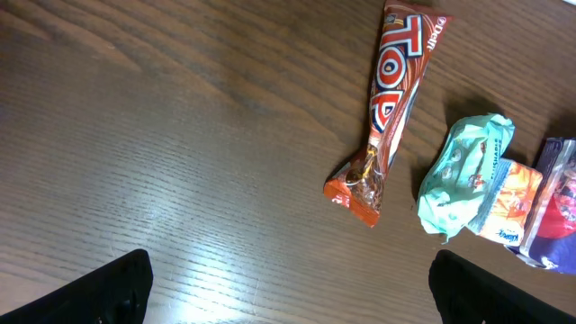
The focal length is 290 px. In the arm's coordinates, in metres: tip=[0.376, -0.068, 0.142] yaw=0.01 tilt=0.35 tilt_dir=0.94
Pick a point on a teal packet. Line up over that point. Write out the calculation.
Teal packet: pixel (456, 183)
Where the gripper would land: (249, 171)
Error right in the picture ~ 0.168 m
Error up in the picture ~ -0.009 m
Picture right, in the arm's axes = (cos(yaw), sin(yaw)) = (cos(0.01), sin(0.01)) = (1.000, 0.010)
Picture up, in the arm's axes = (-sin(yaw), cos(yaw)) = (-0.010, 1.000)
Move = error right * picture right + error up * picture up = 0.168 * (1.000, 0.010) + (-0.009) * (-0.010, 1.000) = (0.168, -0.007) m
Target = tip + move = (0.376, -0.068) + (0.168, -0.007) = (0.544, -0.075) m
Length of the move = sqrt(0.168**2 + (-0.007)**2) = 0.168 m
Already lined up (within 0.02 m)? 0.168 >= 0.02, so no
